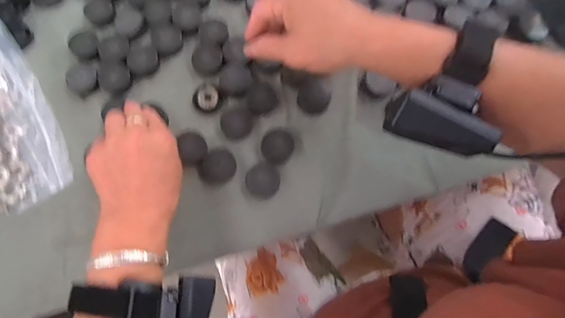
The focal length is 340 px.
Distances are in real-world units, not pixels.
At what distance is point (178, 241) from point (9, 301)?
16.6 centimetres

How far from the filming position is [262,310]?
0.395 meters

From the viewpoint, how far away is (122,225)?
0.796 ft

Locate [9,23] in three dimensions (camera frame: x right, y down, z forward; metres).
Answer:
(-0.306, -0.152, 0.343)

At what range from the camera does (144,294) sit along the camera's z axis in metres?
0.230

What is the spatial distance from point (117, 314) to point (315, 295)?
10.15 inches

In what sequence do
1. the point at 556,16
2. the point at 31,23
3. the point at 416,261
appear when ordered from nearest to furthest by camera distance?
the point at 31,23 → the point at 556,16 → the point at 416,261

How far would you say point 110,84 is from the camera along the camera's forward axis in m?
0.339

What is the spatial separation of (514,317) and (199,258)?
23.5 centimetres

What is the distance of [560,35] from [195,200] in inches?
17.32

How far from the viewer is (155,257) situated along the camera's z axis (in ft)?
0.822

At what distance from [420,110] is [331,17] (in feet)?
0.307

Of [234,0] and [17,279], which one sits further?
[234,0]

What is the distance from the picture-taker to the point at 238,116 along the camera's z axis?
350 mm

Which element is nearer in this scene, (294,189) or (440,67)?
(440,67)

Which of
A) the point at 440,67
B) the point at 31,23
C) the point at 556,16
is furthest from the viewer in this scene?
the point at 556,16

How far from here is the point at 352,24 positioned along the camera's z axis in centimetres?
26.4

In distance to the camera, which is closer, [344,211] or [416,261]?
[344,211]

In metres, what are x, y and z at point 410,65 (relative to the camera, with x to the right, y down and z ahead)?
(0.092, -0.069, 0.263)

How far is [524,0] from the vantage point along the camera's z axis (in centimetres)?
41.3

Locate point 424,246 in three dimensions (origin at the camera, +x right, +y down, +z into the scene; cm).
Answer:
(18.6, 11.7, 49.4)

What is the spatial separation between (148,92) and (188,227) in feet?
0.485

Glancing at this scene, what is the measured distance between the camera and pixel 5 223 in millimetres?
298
